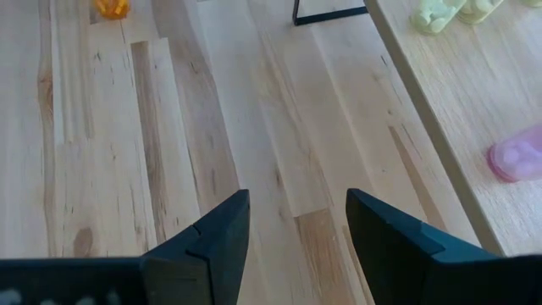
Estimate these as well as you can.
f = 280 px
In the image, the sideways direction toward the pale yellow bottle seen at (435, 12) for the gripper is right.
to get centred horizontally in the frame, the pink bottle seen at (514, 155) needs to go left.
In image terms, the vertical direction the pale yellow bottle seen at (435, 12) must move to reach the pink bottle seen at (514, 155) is down.
